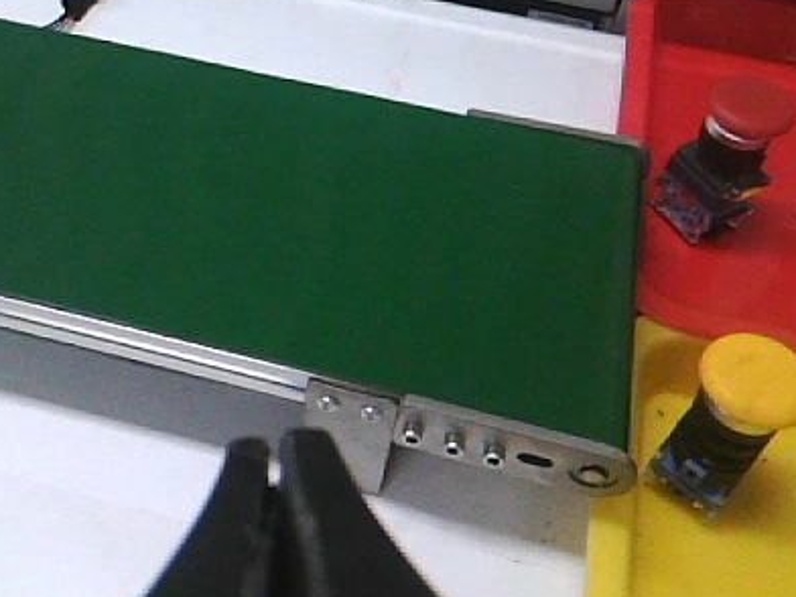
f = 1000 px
true width of the red button at <752, 106> - 36 mm
camera-to-red button at <752, 106> distance - 433 mm
the green conveyor belt observed depth - 392 mm
